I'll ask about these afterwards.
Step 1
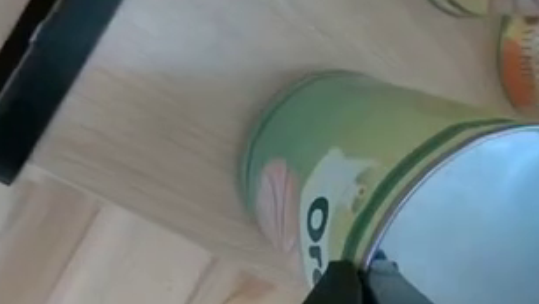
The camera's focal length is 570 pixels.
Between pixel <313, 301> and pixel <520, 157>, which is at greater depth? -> Pixel <520, 157>.
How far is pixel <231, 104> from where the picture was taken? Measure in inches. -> 7.1 inches.
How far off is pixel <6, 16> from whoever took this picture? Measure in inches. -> 10.5 inches.
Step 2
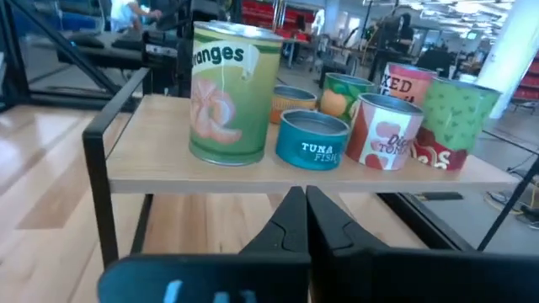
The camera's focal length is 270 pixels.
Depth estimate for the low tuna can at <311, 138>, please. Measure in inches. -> 9.5 inches.
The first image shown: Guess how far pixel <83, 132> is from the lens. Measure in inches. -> 6.3 inches.
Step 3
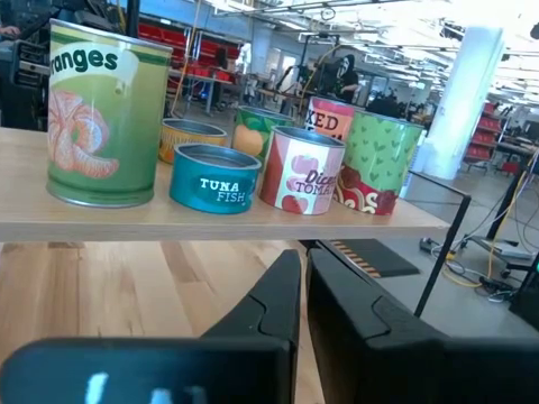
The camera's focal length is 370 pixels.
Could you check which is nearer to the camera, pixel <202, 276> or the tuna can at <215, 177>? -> The tuna can at <215, 177>.
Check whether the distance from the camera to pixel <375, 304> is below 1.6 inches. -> No.
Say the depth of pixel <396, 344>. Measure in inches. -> 2.0 inches.
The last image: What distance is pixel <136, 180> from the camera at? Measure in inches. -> 9.6 inches.
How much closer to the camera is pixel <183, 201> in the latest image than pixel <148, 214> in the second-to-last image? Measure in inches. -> 4.6 inches.
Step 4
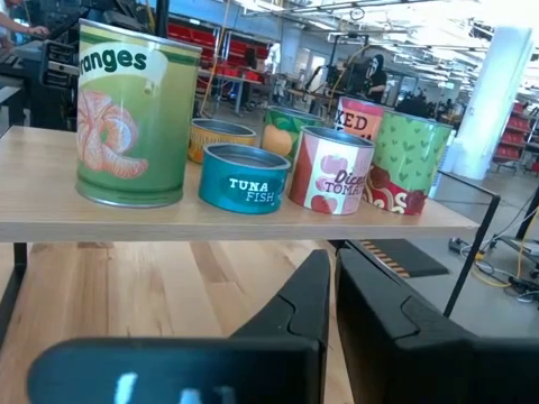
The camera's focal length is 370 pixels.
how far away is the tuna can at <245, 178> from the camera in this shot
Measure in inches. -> 10.4 inches.
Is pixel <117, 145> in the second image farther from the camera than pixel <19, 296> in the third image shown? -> No.
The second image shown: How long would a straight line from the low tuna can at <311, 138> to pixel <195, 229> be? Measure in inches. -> 8.9 inches.
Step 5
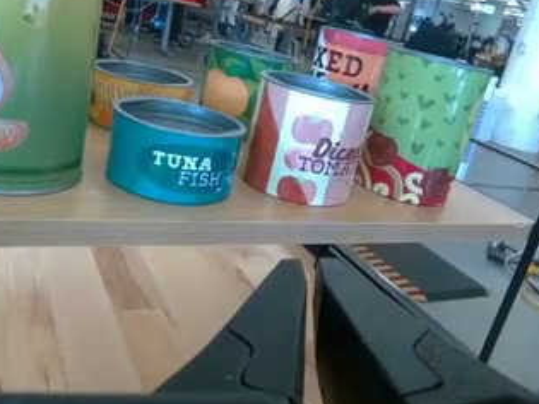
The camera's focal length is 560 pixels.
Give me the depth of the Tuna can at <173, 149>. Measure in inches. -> 10.3 inches.
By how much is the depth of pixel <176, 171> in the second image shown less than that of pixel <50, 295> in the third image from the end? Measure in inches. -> 6.2 inches.
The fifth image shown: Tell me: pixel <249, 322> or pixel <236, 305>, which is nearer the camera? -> Pixel <249, 322>.
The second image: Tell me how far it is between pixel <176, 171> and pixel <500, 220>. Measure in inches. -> 15.1 inches.
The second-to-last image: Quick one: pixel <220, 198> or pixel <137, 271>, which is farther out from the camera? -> Pixel <137, 271>.
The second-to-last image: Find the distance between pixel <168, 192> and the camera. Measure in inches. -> 10.1 inches.
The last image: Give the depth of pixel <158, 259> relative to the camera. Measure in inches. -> 20.8 inches.
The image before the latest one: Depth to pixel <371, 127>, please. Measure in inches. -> 16.5 inches.
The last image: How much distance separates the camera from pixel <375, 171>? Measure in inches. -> 14.1 inches.
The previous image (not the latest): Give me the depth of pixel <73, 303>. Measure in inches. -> 14.9 inches.
